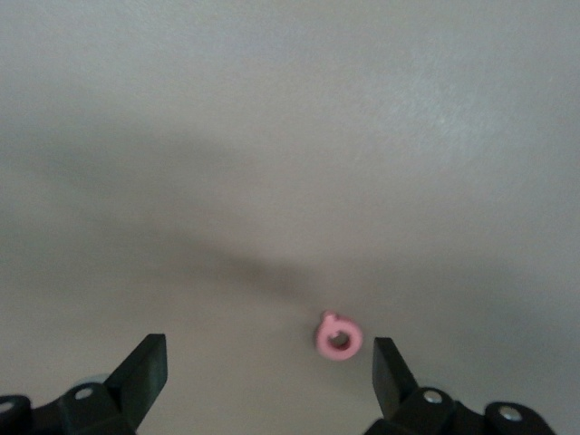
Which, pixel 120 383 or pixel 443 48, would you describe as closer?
pixel 120 383

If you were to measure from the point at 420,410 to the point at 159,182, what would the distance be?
0.670 ft

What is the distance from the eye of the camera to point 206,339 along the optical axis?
10.50 inches

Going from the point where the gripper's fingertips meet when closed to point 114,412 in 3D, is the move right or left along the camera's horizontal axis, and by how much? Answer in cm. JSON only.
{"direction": "left", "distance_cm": 3.7}

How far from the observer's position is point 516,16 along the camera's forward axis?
21.0cm

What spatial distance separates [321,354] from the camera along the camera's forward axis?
0.269 meters

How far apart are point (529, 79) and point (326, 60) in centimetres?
12.8

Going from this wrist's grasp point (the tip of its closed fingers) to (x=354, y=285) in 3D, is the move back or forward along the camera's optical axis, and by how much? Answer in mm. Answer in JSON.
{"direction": "forward", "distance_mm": 90}

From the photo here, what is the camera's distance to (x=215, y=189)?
238 millimetres

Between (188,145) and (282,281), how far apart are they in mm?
114

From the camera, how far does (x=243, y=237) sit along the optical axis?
24.6 centimetres

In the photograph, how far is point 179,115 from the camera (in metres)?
0.226

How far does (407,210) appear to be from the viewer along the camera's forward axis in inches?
9.46

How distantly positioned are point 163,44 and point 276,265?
0.160 m

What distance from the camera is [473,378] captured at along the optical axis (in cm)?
27.3

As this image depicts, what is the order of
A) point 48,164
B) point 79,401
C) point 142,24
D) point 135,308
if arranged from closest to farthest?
point 79,401
point 142,24
point 48,164
point 135,308

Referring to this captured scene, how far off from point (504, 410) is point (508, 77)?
203mm

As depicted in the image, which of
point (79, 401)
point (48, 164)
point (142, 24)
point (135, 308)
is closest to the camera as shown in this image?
point (79, 401)

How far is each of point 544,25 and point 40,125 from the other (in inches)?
12.71

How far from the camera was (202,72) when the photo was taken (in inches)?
8.63

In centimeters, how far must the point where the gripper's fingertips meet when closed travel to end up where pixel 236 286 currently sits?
9.8

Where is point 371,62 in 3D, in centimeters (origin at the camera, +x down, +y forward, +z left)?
(-9.9, 21.7, -4.9)

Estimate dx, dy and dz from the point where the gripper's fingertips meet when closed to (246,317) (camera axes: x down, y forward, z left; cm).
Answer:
(1.0, 9.8, 2.4)

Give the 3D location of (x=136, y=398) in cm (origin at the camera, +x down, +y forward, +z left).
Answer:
(6.2, 12.1, 5.5)

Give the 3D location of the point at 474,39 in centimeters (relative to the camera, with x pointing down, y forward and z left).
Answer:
(-11.1, 21.3, -11.1)

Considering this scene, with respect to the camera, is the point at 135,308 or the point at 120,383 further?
the point at 135,308

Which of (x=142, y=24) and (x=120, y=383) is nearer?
(x=120, y=383)
